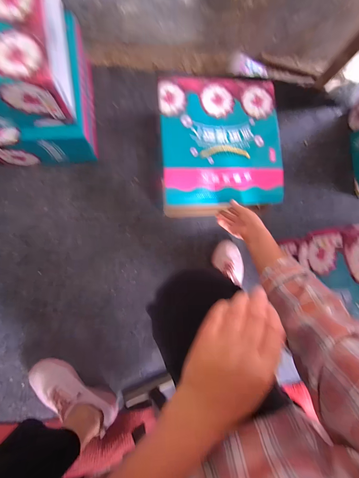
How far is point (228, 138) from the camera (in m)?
0.607
